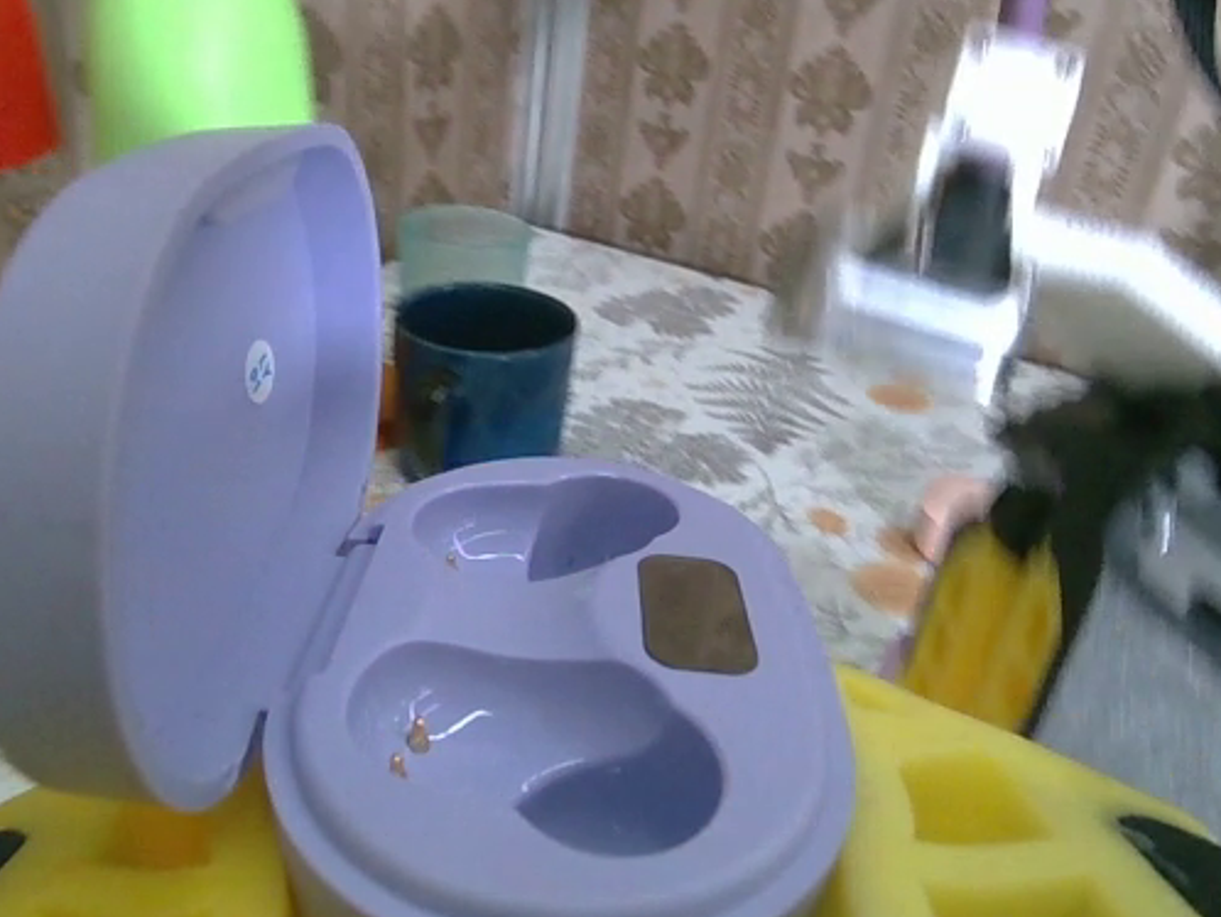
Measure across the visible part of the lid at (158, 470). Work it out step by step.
Real size: about 3.9 cm
Endpoints: (106, 793), (214, 133)
Size in pixels = sqrt((214 - 106)^2 + (793 - 133)^2) = 669 px
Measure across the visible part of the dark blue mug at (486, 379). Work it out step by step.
Real size: about 7.8 cm
Endpoints: (398, 382), (568, 377)
Size in pixels = sqrt((568 - 398)^2 + (382 - 377)^2) = 170 px
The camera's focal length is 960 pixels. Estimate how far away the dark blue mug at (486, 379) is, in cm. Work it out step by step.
Distance from the camera = focal length * real size / size in pixels = 960 * 7.8 / 170 = 44.0 cm
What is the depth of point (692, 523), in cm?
8.6
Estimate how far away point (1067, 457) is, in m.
0.177
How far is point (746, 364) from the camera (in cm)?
64.9
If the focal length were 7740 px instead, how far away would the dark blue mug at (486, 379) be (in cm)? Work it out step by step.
Distance from the camera = focal length * real size / size in pixels = 7740 * 7.8 / 170 = 355.1 cm
